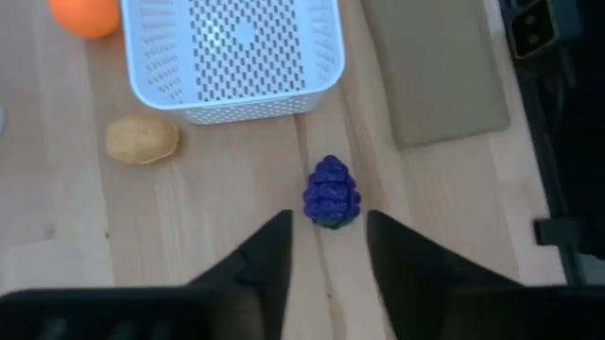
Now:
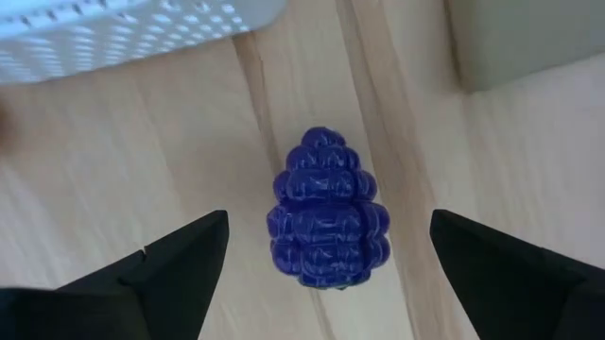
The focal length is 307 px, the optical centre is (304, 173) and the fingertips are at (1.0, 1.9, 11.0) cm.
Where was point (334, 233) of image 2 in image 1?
[335, 194]
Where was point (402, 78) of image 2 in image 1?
[370, 141]
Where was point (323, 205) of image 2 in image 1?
[331, 184]
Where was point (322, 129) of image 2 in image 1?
[332, 156]
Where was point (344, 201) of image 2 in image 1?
[340, 183]
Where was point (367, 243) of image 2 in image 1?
[349, 201]
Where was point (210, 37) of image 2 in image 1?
[286, 113]
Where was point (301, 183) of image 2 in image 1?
[322, 174]
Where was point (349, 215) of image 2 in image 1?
[342, 188]
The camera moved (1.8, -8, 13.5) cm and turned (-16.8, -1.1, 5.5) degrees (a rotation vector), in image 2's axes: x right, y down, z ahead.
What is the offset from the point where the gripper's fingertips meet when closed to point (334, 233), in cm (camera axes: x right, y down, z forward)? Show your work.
Same point in image 1: (335, 194)
Lens distortion: small
Corrected for the turn = (335, 194) rotated by (16.8, 1.1, -5.5) degrees = (339, 99)
Shift in y = 99 − 233 = -134 px
Pixels from centre = 99 − 173 = -74 px
Depth = (focal length × move down − pixels from centre × move ahead) / shift = (307 × (-8) − (-74) × 13.5) / (-134) = (-2456 − (-999)) / (-134) = -1457 / (-134) = 10.9 cm
Right of the camera = (x − centre x) × depth / focal length = (334 − 304) × 10.9 / 307 = 1.1 cm
Down from the camera = (y − centre y) × depth / focal length = (233 − 173) × 10.9 / 307 = 2.1 cm
From the fingertips = (right, down, depth) − fingertips = (1.1, 2.1, 10.9) − (1.0, 1.9, 11.0) = (0.1, 0.2, -0.1) cm
Is that point where the fingertips would close? yes
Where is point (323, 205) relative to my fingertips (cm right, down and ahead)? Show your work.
Same point in image 1: (331, 184)
Lens distortion: small
Corrected for the turn = (331, 184) rotated by (16.8, 1.1, -5.5) degrees = (335, 89)
Shift in y = 89 − 205 = -116 px
Pixels from centre = 89 − 173 = -84 px
Depth = (focal length × move down − pixels from centre × move ahead) / shift = (307 × (-8) − (-84) × 13.5) / (-116) = (-2456 − (-1134)) / (-116) = -1322 / (-116) = 11.4 cm
Right of the camera = (x − centre x) × depth / focal length = (323 − 304) × 11.4 / 307 = 0.7 cm
Down from the camera = (y − centre y) × depth / focal length = (205 − 173) × 11.4 / 307 = 1.2 cm
From the fingertips = (right, down, depth) − fingertips = (0.7, 1.2, 11.4) − (1.0, 1.9, 11.0) = (-0.3, -0.7, 0.4) cm
Is that point where the fingertips would close? maybe
